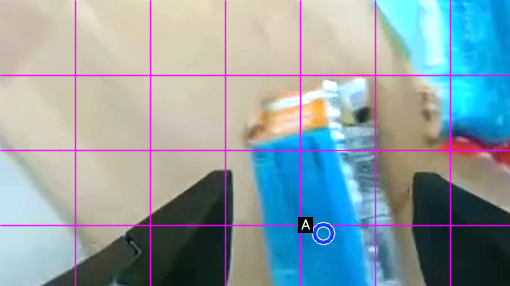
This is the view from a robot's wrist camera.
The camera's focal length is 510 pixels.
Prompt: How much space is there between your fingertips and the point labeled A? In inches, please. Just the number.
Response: 1.2

